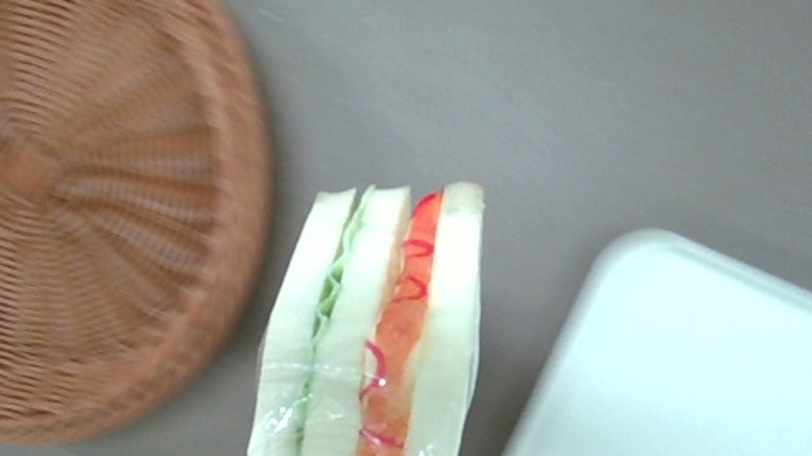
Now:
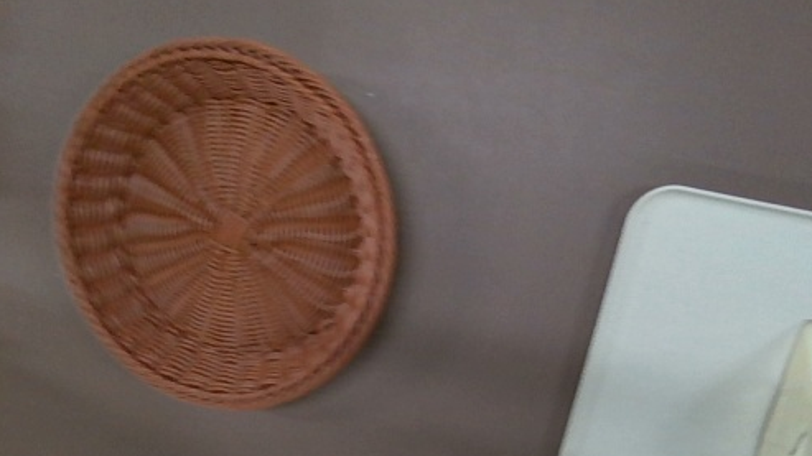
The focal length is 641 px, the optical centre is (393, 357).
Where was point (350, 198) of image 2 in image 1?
[208, 159]
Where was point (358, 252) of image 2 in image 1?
[208, 241]
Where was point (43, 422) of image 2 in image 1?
out of view
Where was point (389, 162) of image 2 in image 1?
[279, 118]
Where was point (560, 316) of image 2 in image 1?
[482, 382]
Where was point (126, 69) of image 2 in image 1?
out of view
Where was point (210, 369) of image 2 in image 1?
out of view
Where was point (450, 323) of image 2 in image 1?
hidden
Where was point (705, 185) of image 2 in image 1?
[707, 240]
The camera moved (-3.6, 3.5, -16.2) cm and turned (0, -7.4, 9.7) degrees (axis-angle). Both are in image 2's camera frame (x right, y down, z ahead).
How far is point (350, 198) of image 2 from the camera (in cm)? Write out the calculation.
In image 1: (208, 159)
Lens distortion: small
With the camera's turn undone = (208, 159) rotated by (0, 7.4, -9.7) degrees = (265, 191)
Shift in x = 265 - 350 = -85 px
Pixels from centre = 265 - 393 = -128 px
Depth = (focal length × move right - pixels from centre × move ahead) / shift = (641 × (-3.6) - (-128) × (-16.2)) / (-85) = (-2307.6 - 2073.6) / (-85) = -4381.2 / (-85) = 51.5 cm
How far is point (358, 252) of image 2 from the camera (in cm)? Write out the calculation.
In image 1: (208, 241)
Lens distortion: small
With the camera's turn undone = (208, 241) rotated by (0, 7.4, -9.7) degrees = (278, 269)
Shift in x = 278 - 358 = -80 px
Pixels from centre = 278 - 393 = -115 px
Depth = (focal length × move right - pixels from centre × move ahead) / shift = (641 × (-3.6) - (-115) × (-16.2)) / (-80) = (-2307.6 - 1863) / (-80) = -4170.6 / (-80) = 52.1 cm
